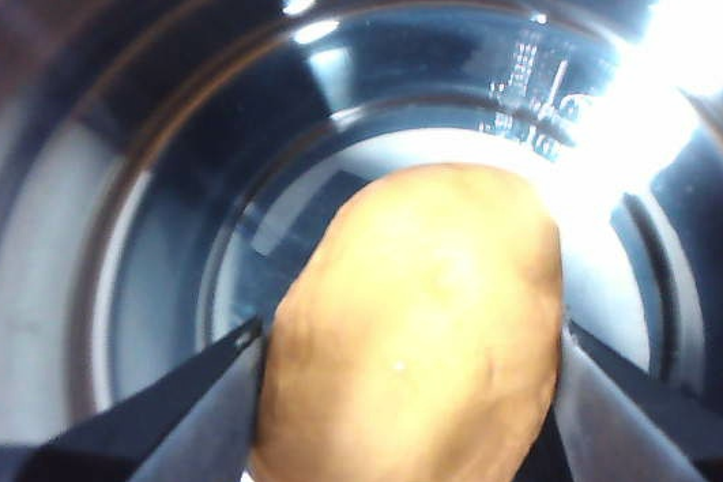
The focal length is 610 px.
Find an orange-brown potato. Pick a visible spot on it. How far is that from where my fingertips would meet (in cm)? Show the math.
Where the fingertips would meet: at (407, 333), depth ≈ 13.4 cm
Orange-brown potato: at (411, 300), depth ≈ 10.8 cm
Ahead = object depth - fingertip depth = 10.8 - 13.4 = -2.6 cm
Right of the fingertips ≈ 0.1 cm
Down from the fingertips ≈ -1.1 cm
Straight-line distance = sqrt(ahead^2 + right^2 + down^2) = sqrt((-2.6)^2 + 0.1^2 + (-1.1)^2) = 2.8 cm
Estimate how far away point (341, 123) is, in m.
0.184
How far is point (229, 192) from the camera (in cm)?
17.4
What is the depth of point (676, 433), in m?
0.089
